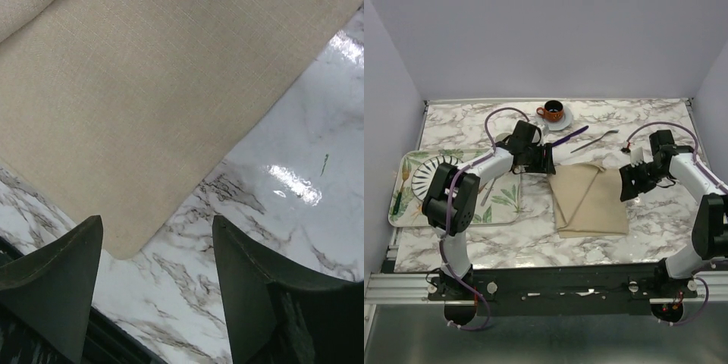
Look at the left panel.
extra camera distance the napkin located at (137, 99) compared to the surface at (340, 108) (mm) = 32
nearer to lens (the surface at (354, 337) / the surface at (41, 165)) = surface at (354, 337)
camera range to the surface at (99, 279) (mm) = 285
